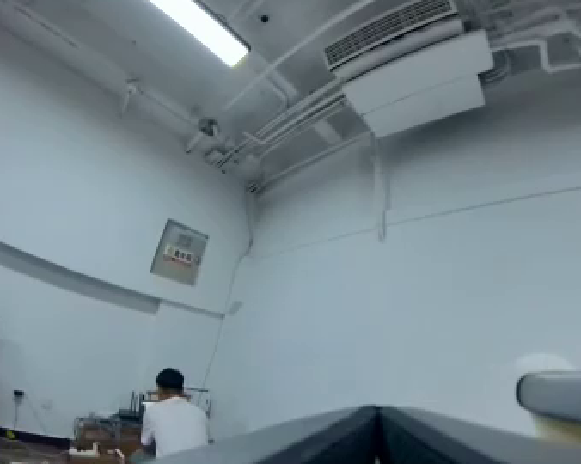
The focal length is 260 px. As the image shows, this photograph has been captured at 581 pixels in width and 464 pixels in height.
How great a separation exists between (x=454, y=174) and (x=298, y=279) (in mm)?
1384

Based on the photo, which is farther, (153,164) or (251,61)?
(153,164)

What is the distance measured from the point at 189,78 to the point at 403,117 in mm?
1716

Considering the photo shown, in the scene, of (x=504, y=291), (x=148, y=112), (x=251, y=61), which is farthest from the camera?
(x=148, y=112)

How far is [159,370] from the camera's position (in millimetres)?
2062

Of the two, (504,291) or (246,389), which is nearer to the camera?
(504,291)

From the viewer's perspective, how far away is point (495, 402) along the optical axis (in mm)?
742

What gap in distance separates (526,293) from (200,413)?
1924 millimetres

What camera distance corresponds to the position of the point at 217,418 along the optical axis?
208.1 centimetres

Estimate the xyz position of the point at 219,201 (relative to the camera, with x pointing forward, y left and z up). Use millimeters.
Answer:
(2779, 733, 314)

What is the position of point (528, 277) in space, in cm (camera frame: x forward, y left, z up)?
(88.1, -110.7, -17.7)

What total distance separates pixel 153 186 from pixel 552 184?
2.961m

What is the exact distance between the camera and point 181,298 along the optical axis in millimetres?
2332

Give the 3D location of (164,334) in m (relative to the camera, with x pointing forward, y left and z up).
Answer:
(2.176, 1.145, -0.843)

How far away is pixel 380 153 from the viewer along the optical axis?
191.1cm

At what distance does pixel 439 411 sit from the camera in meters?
0.908

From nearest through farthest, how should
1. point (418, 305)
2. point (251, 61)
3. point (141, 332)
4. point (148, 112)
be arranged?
point (418, 305) < point (251, 61) < point (141, 332) < point (148, 112)

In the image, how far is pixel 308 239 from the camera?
7.160 feet

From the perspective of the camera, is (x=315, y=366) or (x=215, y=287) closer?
(x=315, y=366)

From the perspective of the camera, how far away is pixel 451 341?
1031 millimetres

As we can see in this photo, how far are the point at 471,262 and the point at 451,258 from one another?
119 millimetres

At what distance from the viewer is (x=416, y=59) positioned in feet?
4.136

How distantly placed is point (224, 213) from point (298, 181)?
82.6 centimetres
